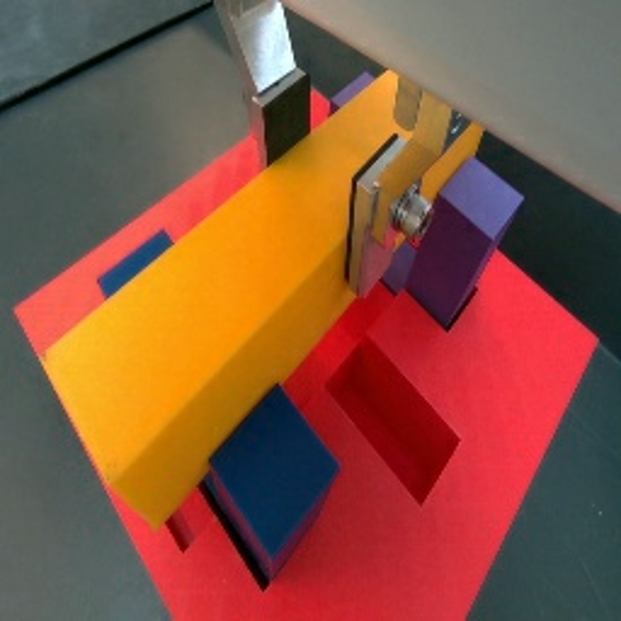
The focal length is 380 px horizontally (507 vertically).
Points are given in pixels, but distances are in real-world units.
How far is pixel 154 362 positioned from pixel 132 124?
30.8cm

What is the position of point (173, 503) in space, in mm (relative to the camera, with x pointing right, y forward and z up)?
(-40, 115, -44)

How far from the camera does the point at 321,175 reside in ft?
0.44

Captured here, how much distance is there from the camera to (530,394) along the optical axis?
197mm

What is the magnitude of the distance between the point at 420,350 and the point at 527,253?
150mm

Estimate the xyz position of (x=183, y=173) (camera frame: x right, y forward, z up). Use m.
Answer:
(-0.104, 0.325, 0.089)

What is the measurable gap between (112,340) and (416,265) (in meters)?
0.16

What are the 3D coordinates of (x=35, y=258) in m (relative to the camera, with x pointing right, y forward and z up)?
(-0.199, 0.278, 0.029)

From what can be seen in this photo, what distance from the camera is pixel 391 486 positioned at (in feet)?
0.57

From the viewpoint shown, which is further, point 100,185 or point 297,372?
point 100,185

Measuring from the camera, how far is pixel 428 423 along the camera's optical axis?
7.88 inches

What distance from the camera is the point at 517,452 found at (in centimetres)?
18.4

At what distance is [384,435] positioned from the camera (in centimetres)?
23.1

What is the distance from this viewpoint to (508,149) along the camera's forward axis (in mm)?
270

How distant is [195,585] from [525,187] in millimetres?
282

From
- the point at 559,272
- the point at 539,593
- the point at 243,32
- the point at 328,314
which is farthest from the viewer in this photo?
the point at 559,272

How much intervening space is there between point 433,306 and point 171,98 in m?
0.30

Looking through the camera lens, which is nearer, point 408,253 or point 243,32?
point 243,32

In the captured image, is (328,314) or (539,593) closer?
(328,314)

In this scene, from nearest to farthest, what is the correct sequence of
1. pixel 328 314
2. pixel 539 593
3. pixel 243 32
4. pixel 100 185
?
1. pixel 243 32
2. pixel 328 314
3. pixel 539 593
4. pixel 100 185

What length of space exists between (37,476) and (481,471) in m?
0.24

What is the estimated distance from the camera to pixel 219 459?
0.395 feet

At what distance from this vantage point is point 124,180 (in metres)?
0.32
